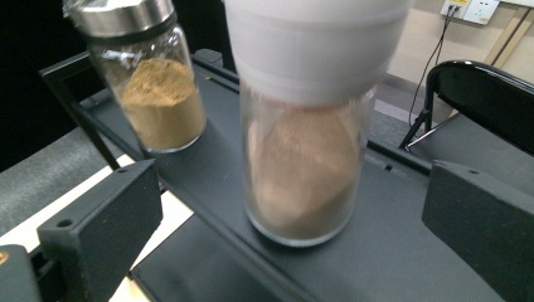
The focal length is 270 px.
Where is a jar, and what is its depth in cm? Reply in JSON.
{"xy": [130, 29], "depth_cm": 15.7}
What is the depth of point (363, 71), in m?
0.098
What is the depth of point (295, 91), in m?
0.102
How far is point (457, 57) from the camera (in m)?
1.557
